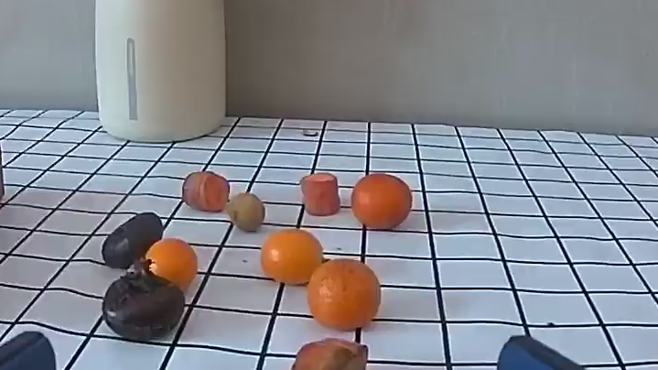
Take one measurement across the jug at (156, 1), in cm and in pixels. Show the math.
True size ~ 12.8 cm
Edge pixels: (95, 1), (223, 1)
Size in the image = 223 - 95 = 128 px
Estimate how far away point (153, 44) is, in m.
0.636
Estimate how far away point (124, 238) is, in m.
0.422
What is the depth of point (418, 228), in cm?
49.2
